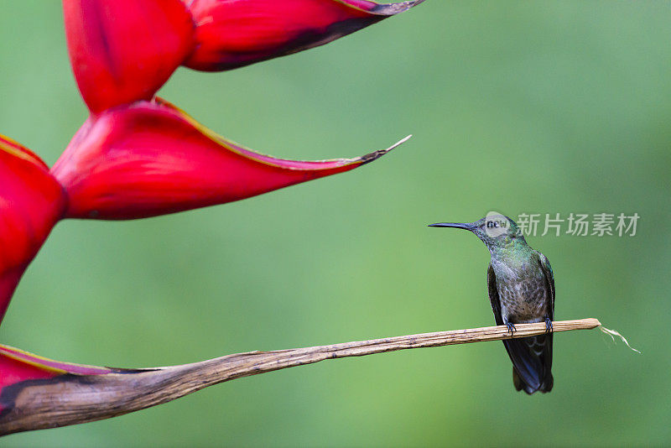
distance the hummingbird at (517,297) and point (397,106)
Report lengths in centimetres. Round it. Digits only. 13
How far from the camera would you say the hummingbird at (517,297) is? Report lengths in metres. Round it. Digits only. 0.49
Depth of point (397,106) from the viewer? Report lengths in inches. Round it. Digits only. 22
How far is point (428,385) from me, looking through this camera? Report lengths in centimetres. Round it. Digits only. 54
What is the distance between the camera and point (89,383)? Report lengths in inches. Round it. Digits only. 11
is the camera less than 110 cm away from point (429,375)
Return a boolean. true
